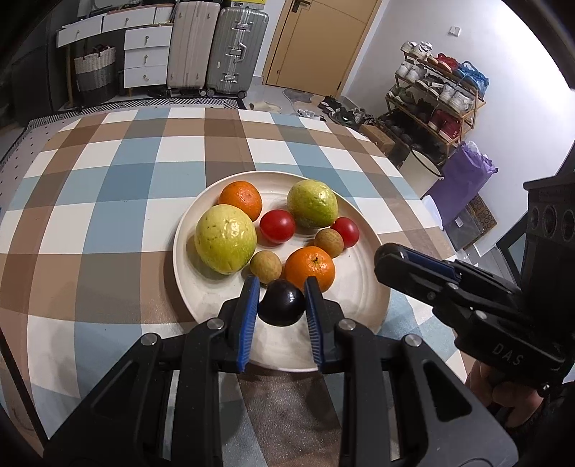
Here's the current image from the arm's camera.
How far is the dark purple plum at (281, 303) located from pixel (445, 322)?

Roughly 9.0 cm.

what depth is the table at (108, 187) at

Roughly 19.1 cm.

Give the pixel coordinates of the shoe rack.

(438, 104)

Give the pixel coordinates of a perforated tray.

No perforated tray in view.

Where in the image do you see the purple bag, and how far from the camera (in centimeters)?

(464, 180), 92.6 cm

